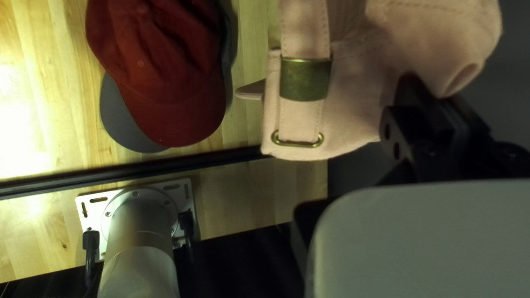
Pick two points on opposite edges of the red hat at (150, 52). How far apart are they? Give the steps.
Physical size: about 16.3 cm
Edge pixels: (111, 76), (218, 11)
Apparent size = sqrt((218 - 111)^2 + (76 - 11)^2) = 125 px
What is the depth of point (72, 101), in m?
0.58
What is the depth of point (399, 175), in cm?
10.8
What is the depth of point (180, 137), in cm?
55.9
